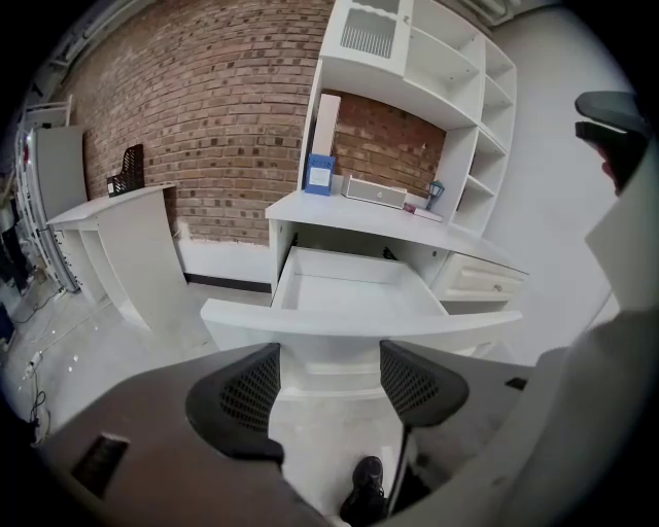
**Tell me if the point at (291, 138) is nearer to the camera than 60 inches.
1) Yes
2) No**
1

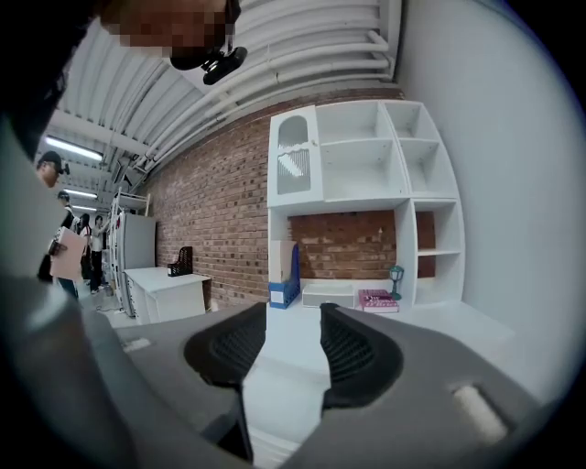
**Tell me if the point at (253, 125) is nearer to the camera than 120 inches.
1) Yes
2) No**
1

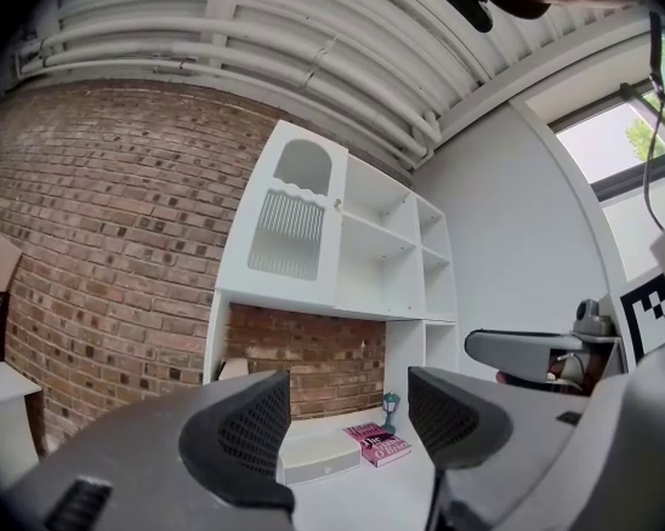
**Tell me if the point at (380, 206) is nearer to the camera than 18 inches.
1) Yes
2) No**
2

